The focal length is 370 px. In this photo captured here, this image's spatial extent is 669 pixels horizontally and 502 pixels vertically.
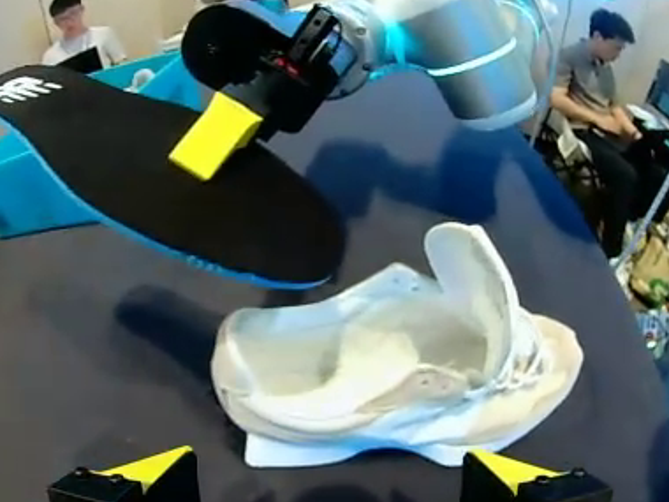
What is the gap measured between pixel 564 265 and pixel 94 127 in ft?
1.557

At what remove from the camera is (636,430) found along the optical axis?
245mm

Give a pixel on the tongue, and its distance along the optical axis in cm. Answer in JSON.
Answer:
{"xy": [476, 279], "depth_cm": 20.0}

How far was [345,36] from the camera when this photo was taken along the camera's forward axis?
0.864 feet

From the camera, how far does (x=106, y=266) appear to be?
0.392 meters

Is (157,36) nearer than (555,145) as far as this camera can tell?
No

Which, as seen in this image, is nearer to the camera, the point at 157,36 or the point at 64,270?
the point at 64,270

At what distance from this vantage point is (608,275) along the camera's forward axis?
1.282ft

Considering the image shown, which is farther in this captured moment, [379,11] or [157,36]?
[157,36]

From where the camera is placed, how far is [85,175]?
0.401 feet

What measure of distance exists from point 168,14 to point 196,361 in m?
2.737

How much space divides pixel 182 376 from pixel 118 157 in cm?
22.2

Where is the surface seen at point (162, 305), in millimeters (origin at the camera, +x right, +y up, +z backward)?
(-176, -51, -350)

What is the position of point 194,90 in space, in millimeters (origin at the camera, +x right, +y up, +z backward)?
(-274, 331, -664)

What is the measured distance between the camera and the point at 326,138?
0.592 metres

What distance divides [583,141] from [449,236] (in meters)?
1.746

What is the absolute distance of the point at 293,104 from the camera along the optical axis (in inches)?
8.98

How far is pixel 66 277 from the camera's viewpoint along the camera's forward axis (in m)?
0.382
